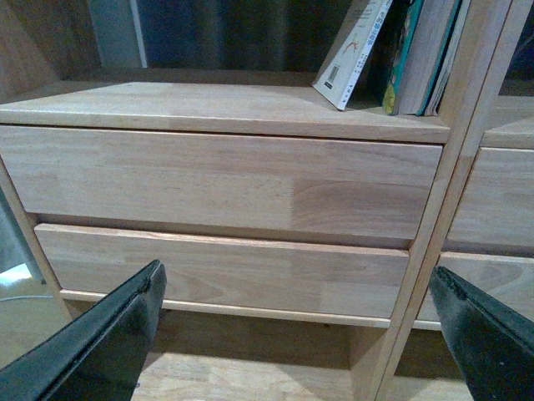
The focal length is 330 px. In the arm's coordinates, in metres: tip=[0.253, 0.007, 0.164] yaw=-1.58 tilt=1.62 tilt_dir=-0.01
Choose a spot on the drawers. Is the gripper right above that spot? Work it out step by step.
Drawers: pixel (225, 180)
Spot straight below the gripper: (287, 379)
Gap right in the picture: about -0.059 m
Gap up in the picture: about 0.307 m
Picture right, in the arm's axes = (cos(yaw), sin(yaw)) = (cos(-1.58), sin(-1.58)) = (-0.009, -1.000)
Picture up, in the arm's axes = (-sin(yaw), cos(yaw)) = (1.000, -0.009)
Move = gap right * picture right + gap up * picture up = -0.059 * (-0.009, -1.000) + 0.307 * (1.000, -0.009) = (0.308, 0.056) m
New position = tip + move = (0.253, 0.007) + (0.308, 0.056) = (0.561, 0.063) m
Length of the move = sqrt(0.308^2 + 0.056^2) = 0.313 m
Lined up (within 0.02 m)? 0.313 >= 0.02, so no
